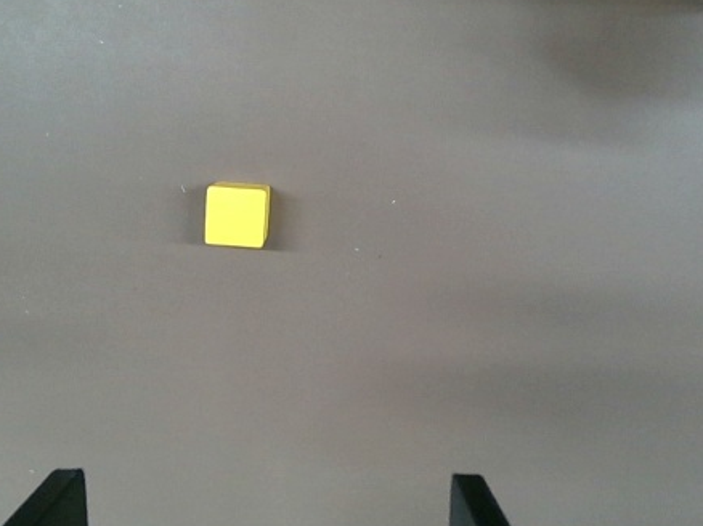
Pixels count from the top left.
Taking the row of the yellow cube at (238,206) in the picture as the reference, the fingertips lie below it.
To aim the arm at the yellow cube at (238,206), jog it 2.0in left and 2.6in up.
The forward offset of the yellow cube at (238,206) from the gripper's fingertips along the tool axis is 14.4in.
